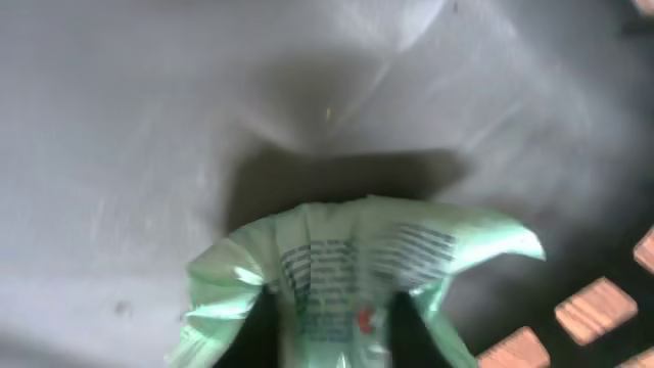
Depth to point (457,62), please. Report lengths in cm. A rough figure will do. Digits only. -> 9
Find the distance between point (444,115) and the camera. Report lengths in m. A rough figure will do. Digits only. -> 0.10
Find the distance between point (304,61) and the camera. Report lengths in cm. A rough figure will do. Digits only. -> 9
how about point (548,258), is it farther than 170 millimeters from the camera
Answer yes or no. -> no
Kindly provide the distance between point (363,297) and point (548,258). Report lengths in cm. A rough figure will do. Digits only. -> 8
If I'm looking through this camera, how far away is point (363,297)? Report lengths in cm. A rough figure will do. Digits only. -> 9
